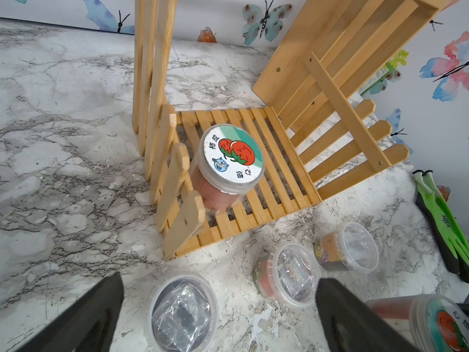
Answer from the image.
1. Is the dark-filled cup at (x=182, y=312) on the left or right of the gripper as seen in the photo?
left
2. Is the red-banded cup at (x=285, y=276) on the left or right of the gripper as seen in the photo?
right
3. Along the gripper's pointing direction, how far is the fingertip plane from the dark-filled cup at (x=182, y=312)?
5.6 cm
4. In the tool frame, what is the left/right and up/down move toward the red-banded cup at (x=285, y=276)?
right by 7.9 cm, down by 13.1 cm
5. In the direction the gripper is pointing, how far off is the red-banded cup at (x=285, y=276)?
10.6 cm
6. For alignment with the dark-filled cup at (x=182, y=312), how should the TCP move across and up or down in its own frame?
left by 3.4 cm, down by 11.3 cm
